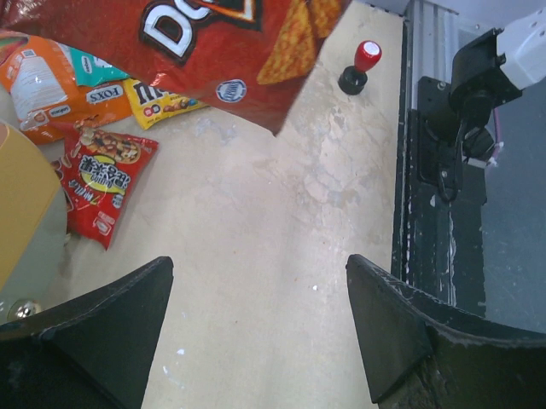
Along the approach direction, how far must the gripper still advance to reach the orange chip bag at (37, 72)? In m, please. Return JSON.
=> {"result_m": 0.293}
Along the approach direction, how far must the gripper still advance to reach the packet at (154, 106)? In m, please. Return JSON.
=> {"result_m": 0.298}
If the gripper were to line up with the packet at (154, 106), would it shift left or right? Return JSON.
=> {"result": "left"}
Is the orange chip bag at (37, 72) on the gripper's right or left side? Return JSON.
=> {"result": "left"}
